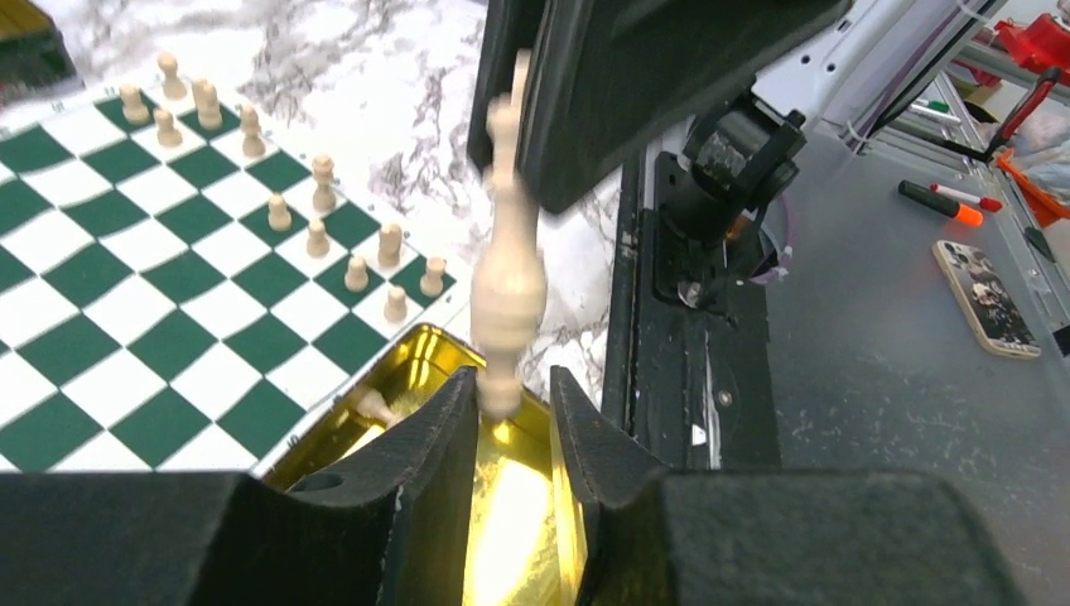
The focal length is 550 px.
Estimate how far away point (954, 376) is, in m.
0.536
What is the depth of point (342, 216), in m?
0.426
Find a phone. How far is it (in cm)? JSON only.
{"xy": [993, 316], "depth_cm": 59.7}
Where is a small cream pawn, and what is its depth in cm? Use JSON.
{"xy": [358, 265], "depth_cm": 37.9}
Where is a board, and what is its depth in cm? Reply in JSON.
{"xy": [191, 335], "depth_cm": 34.1}
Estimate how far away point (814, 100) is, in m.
0.390
